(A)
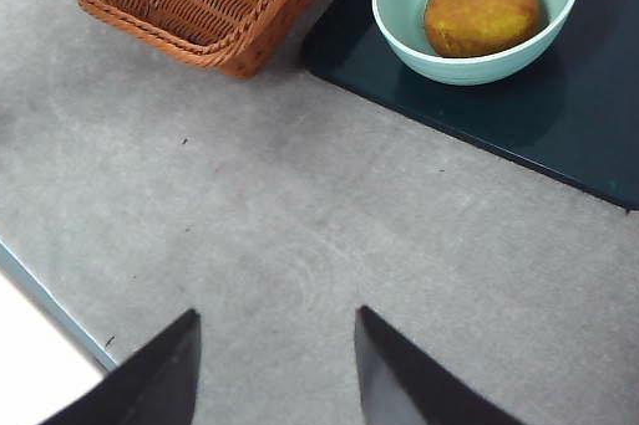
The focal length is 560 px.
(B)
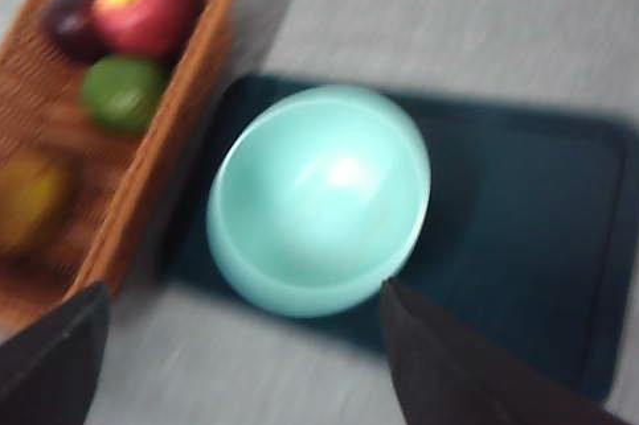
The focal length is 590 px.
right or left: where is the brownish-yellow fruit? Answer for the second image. Left.
